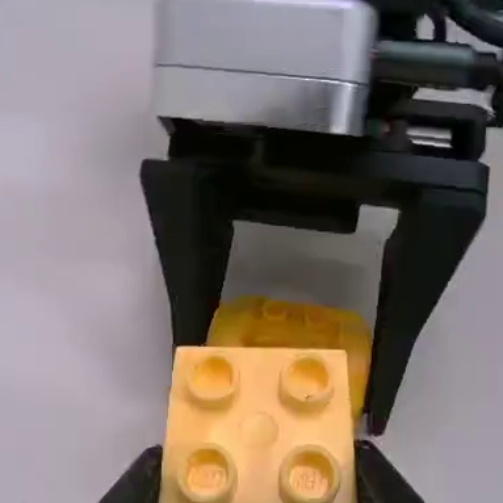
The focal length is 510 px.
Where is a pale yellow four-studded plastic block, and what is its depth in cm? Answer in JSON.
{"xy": [259, 419], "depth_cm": 8.7}
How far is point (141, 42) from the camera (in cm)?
34.6
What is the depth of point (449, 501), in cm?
17.5
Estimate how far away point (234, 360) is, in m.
0.092
